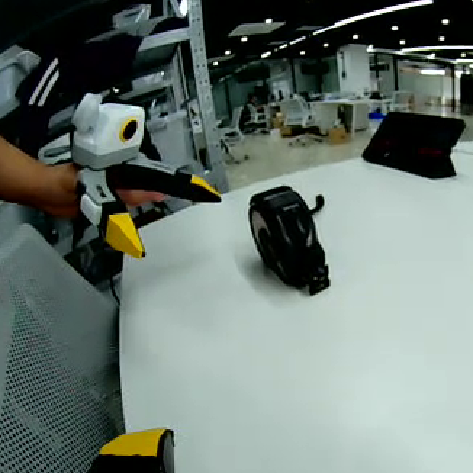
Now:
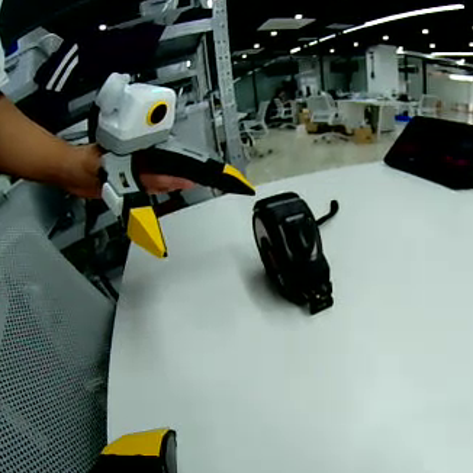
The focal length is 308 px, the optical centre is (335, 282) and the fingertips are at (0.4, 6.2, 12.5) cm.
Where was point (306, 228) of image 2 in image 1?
[303, 216]
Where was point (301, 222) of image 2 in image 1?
[297, 211]
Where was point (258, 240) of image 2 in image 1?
[256, 231]
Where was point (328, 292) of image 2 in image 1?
[324, 274]
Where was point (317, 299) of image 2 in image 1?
[315, 281]
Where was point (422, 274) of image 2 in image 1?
[409, 255]
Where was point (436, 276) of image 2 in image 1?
[421, 255]
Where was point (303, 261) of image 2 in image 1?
[301, 247]
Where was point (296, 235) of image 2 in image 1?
[294, 223]
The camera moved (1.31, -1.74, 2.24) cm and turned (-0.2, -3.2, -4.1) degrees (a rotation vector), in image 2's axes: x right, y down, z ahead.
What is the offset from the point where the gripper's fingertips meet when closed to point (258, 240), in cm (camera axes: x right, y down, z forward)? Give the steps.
Same point in image 1: (256, 231)
Lens distortion: too large to triangulate
Depth ~ 29.1 cm
Right of the camera ~ -7.5 cm
Down from the camera ~ -4.2 cm
From the fingertips = (right, down, depth) - fingertips = (-7.5, -4.2, 29.1) - (0.4, 6.2, 12.5) = (-7.9, -10.4, 16.6) cm
Between the fingers? no
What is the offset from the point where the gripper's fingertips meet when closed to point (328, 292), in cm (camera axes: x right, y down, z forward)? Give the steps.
Same point in image 1: (324, 274)
Lens distortion: small
Corrected for the turn = (324, 274) rotated by (0.2, 3.2, 4.1) degrees = (342, 273)
Shift in y = 273 - 292 = -19 px
Pixels from centre = 273 - 282 = -9 px
Depth = (focal length * move down - pixels from centre * move ahead) / shift = (308 * (-1.74) - (-9) * 2.24) / (-19) = (-535.92 - (-20.16)) / (-19) = -515.76 / (-19) = 27.1 cm
Right of the camera = (x - centre x) * depth / focal length = (328 - 335) * 27.1 / 308 = -0.6 cm
Down from the camera = (y - centre y) * depth / focal length = (292 - 282) * 27.1 / 308 = 0.9 cm
From the fingertips = (right, down, depth) - fingertips = (-0.6, 0.9, 27.1) - (0.4, 6.2, 12.5) = (-1.0, -5.3, 14.6) cm
Between the fingers? no
